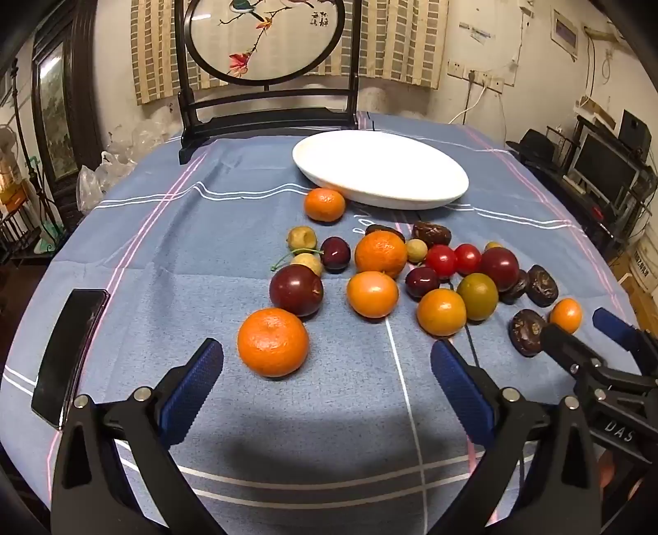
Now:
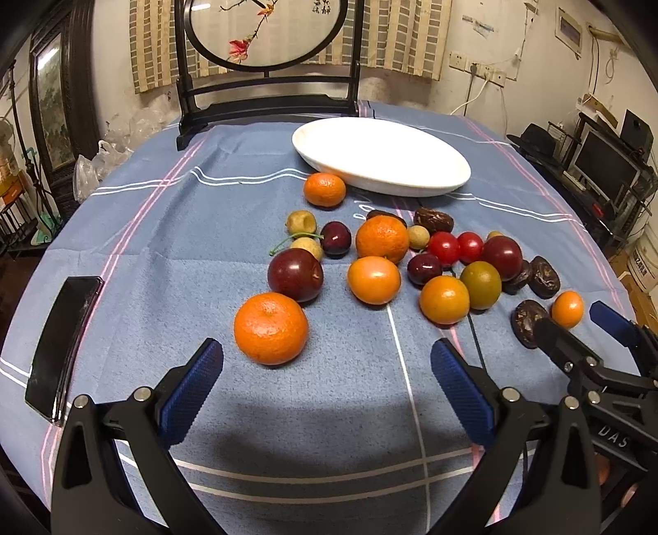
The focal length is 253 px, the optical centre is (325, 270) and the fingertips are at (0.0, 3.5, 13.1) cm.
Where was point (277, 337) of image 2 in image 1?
[279, 350]
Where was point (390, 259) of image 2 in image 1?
[388, 273]
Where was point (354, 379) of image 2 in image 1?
[354, 390]
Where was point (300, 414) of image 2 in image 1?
[302, 424]
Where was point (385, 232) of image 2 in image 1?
[383, 247]
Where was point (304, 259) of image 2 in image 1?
[304, 275]
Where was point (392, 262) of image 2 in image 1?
[390, 276]
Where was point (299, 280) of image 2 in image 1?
[299, 296]
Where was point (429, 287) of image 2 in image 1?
[426, 300]
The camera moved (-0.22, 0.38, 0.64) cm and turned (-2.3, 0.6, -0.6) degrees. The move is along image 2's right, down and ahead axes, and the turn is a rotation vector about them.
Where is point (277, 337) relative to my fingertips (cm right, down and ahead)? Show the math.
Match in image 1: (279, 350)
Lens distortion: small
With the camera's turn undone = (279, 350) rotated by (2.3, -0.6, 0.6) degrees = (276, 339)
Shift in y = 339 - 337 = 2 px, too small to triangulate
Depth by eye: about 13.1 cm
Right of the camera: about -2.6 cm
Down from the camera: about 3.6 cm
From the fingertips = (right, down, depth) - fingertips = (-2.6, 3.6, 13.1) - (0.0, 3.5, 13.1) = (-2.6, 0.1, 0.0) cm
Between the fingers? maybe
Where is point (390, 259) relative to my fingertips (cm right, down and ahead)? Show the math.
Match in image 1: (388, 273)
Lens distortion: small
With the camera's turn undone = (388, 273) rotated by (2.3, -0.6, 0.6) degrees = (385, 263)
Shift in x = 385 - 390 = -5 px, too small to triangulate
Depth by eye: about 19.1 cm
Right of the camera = (x - centre x) * depth / focal length = (390 - 325) * 19.1 / 253 = 4.9 cm
Down from the camera = (y - centre y) * depth / focal length = (259 - 270) * 19.1 / 253 = -0.8 cm
From the fingertips = (right, down, depth) - fingertips = (4.9, -0.8, 19.1) - (0.0, 3.5, 13.1) = (4.9, -4.3, 6.0) cm
Between the fingers? no
